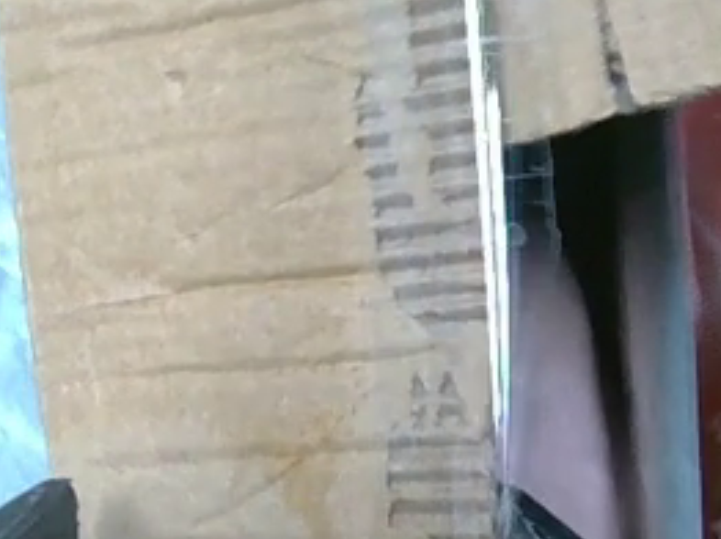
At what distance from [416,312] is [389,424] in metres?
0.015

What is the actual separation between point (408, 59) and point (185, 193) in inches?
1.37

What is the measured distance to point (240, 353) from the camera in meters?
0.145

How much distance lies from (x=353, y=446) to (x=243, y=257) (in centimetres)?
2.9

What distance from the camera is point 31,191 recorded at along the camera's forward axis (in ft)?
0.514

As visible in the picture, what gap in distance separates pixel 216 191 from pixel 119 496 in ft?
0.150

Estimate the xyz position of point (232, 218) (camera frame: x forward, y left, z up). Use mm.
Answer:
(145, 17, 7)

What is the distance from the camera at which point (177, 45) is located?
147 millimetres

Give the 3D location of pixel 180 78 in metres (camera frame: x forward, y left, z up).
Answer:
(0.147, 0.024, 0.025)

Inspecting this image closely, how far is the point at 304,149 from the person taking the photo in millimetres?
142

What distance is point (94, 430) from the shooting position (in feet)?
0.502

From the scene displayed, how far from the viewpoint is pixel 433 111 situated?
0.451 ft

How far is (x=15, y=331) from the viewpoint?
0.342 meters

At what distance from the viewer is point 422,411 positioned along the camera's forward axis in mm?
137

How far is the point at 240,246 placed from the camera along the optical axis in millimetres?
144

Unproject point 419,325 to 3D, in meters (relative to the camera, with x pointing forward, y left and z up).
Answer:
(0.138, -0.007, -0.007)
